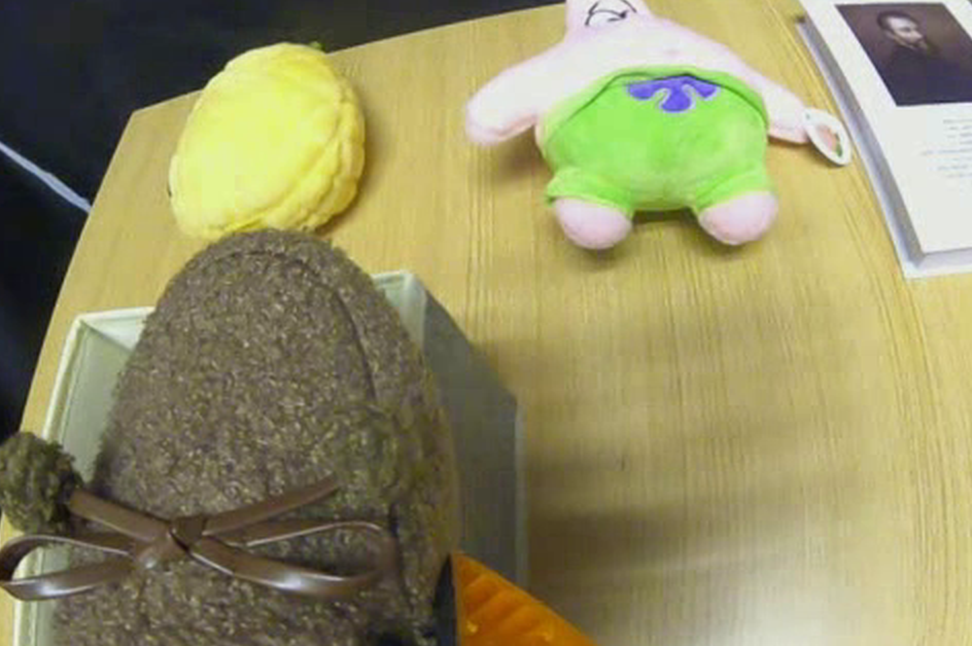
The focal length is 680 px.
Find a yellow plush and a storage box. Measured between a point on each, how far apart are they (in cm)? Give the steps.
Yellow plush: at (266, 161), depth ~ 42.9 cm
Storage box: at (101, 336), depth ~ 30.9 cm
Difference in the image plane ~ 13.5 cm
Depth difference = 42.9 - 30.9 = 12.0 cm
Total distance = sqrt(difference in the image plane**2 + depth difference**2) = sqrt(13.5**2 + 12.0**2) = 18.1 cm
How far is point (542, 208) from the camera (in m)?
0.451
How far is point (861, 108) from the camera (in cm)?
36.5
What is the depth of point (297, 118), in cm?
43.6
